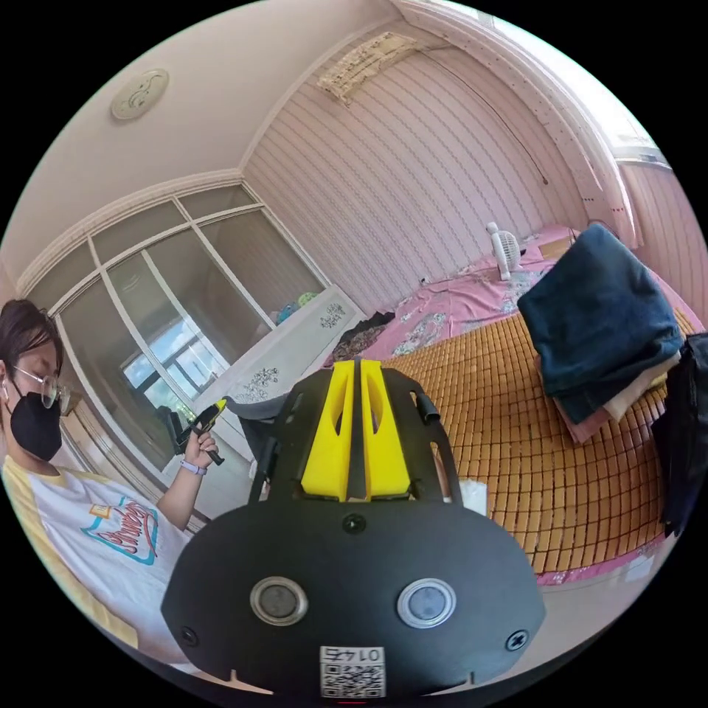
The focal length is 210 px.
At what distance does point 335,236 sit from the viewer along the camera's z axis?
185.2 centimetres

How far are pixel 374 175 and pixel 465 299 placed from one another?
135.6 cm

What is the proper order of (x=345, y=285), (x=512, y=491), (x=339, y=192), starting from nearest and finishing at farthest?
(x=512, y=491)
(x=339, y=192)
(x=345, y=285)

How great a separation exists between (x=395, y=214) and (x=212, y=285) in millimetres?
1668

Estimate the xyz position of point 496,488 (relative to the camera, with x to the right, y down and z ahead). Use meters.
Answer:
(0.296, 0.262, 0.314)

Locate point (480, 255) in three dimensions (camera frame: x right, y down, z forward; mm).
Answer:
(1090, -884, 1434)

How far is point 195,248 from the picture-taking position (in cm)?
135.3

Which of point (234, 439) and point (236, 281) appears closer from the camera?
point (234, 439)

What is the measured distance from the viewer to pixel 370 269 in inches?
76.53

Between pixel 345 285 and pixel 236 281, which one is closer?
pixel 236 281

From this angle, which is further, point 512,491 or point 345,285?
point 345,285

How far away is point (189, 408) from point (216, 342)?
0.539 meters

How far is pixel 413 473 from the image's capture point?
6.0 centimetres

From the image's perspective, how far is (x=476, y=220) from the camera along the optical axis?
4.223ft

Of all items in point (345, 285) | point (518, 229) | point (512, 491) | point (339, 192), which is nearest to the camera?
point (512, 491)

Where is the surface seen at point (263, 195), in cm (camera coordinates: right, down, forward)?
(-100.0, -185.4, 178.7)

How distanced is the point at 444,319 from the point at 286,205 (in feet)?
6.589

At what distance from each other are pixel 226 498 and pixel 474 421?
1.524m

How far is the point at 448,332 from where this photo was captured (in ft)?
3.000

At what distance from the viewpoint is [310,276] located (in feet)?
7.022

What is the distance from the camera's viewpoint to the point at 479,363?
0.628 meters

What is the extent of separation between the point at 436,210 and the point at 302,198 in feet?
4.310

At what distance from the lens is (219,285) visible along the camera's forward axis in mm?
1471
